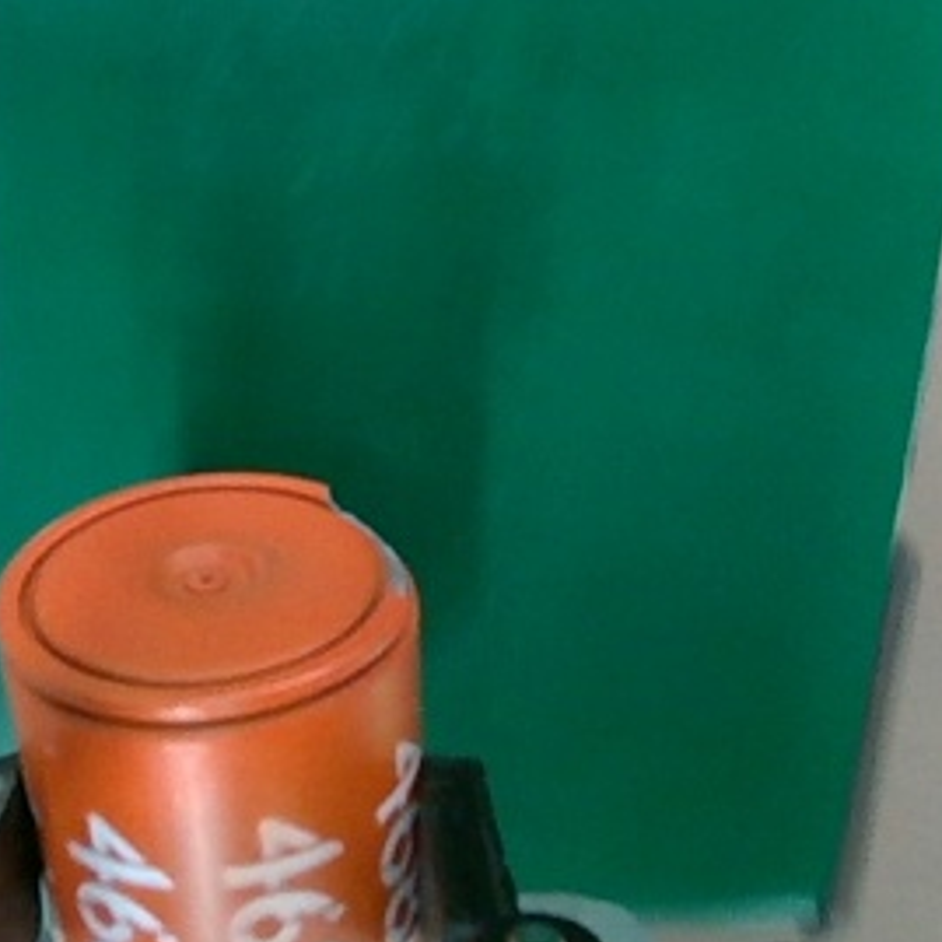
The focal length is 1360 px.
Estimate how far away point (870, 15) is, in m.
0.198
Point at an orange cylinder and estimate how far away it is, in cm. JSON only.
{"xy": [204, 635], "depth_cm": 13.4}
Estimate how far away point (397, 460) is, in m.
0.214
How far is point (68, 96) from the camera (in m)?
0.196
